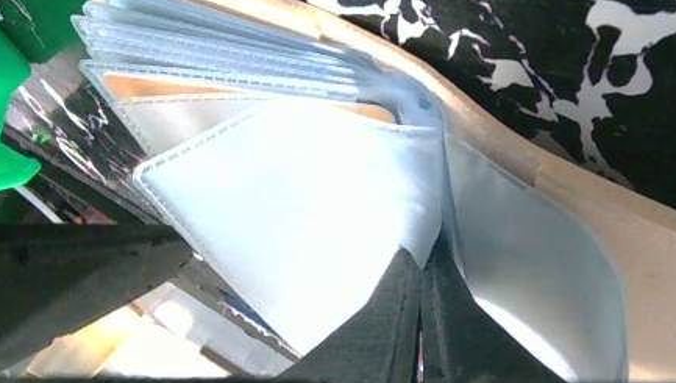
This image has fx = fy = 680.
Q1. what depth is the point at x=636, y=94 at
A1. The point at x=636, y=94 sits about 79 mm away.

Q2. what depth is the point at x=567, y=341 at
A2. The point at x=567, y=341 sits about 113 mm away.

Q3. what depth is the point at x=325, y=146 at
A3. The point at x=325, y=146 sits about 121 mm away.

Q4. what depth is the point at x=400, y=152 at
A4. The point at x=400, y=152 sits about 109 mm away.

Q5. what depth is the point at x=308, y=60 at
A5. The point at x=308, y=60 sits about 112 mm away.

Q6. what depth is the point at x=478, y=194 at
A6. The point at x=478, y=194 sits about 105 mm away.

